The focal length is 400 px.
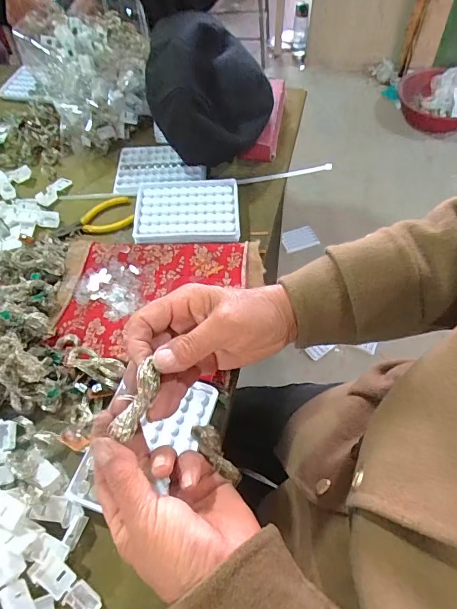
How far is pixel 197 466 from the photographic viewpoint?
0.853 ft

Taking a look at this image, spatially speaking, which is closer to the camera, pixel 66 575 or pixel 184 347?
pixel 184 347

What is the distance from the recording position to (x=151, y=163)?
57.4 cm

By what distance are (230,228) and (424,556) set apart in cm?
36.7

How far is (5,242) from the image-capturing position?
19.82 inches

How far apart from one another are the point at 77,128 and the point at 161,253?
0.914 ft

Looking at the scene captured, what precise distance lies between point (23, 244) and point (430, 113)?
1.679 metres

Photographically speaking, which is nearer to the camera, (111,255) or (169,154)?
(111,255)

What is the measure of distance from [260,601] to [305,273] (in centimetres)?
21.1

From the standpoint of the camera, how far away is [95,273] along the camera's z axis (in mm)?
463

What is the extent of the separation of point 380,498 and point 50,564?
0.252 m

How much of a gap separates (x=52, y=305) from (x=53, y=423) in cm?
13.2

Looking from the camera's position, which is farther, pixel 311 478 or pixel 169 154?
pixel 169 154

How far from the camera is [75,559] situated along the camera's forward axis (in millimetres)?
327

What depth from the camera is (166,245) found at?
1.563ft

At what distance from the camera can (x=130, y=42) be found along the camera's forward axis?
577 millimetres

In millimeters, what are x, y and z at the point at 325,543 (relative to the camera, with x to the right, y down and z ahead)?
(82, 203, 341)

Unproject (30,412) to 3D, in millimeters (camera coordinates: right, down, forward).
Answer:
(-192, 105, 388)

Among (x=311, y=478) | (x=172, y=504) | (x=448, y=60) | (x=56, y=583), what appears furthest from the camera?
(x=448, y=60)

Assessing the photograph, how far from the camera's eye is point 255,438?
594mm

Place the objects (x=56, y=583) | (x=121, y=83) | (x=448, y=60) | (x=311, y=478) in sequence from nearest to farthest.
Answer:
1. (x=56, y=583)
2. (x=311, y=478)
3. (x=121, y=83)
4. (x=448, y=60)

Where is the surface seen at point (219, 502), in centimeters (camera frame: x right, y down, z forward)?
(-0.6, 12.9, 26.1)

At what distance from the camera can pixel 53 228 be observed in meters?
0.528
